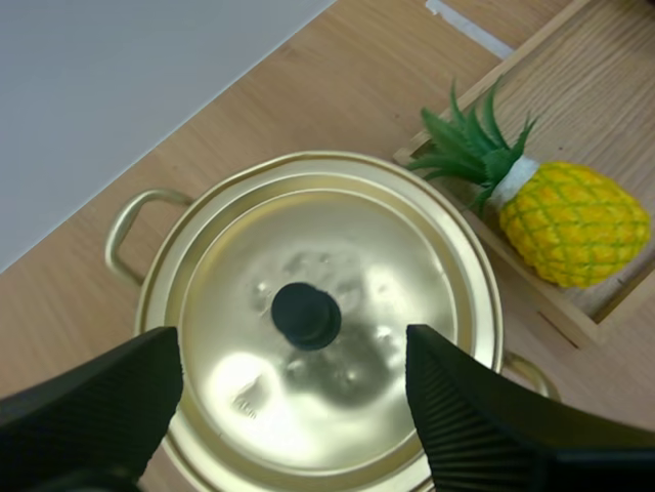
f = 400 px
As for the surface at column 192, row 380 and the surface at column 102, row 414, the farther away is the surface at column 192, row 380.
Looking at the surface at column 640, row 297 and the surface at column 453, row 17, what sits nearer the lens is the surface at column 640, row 297.
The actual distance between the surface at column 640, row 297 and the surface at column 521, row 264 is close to 0.06 m.
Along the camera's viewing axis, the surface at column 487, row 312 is 0.18 m out.
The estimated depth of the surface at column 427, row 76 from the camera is 0.30 m.
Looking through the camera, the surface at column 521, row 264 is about 0.23 m away.
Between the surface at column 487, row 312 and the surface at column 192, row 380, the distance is 0.14 m.
